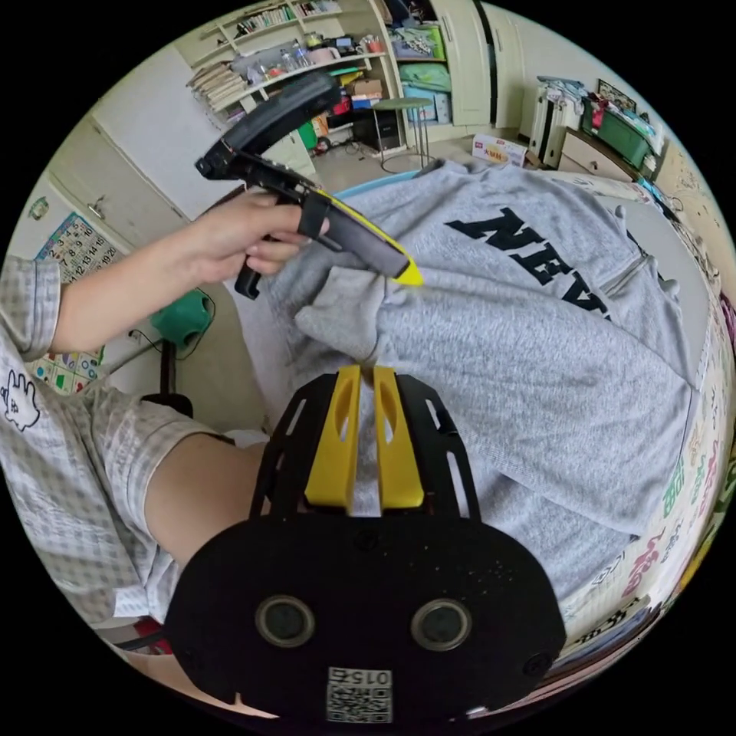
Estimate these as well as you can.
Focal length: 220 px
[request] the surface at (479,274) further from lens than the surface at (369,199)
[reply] No.
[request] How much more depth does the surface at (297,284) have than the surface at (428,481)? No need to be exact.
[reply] About 20cm.
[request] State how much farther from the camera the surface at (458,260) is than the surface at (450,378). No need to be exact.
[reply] About 4cm.
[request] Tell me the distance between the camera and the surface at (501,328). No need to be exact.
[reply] About 20cm.
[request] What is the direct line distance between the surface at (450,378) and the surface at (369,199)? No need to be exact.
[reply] About 33cm.
